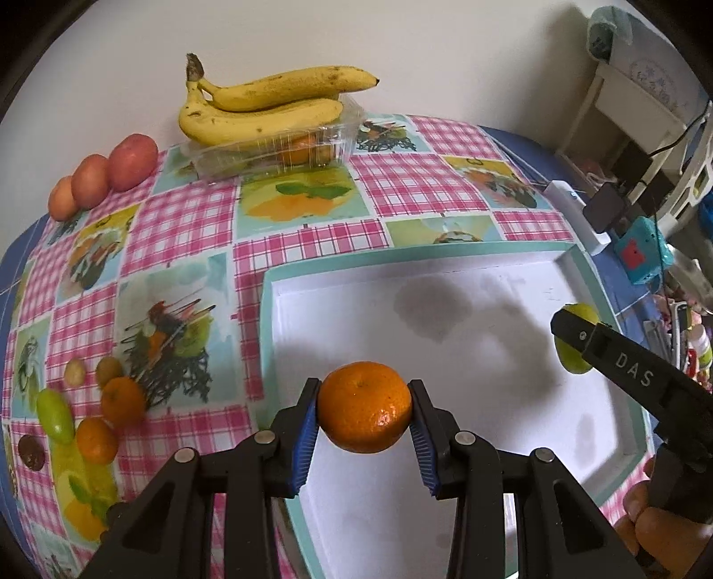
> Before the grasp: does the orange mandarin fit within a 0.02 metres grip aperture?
Nope
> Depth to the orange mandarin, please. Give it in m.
About 0.094 metres
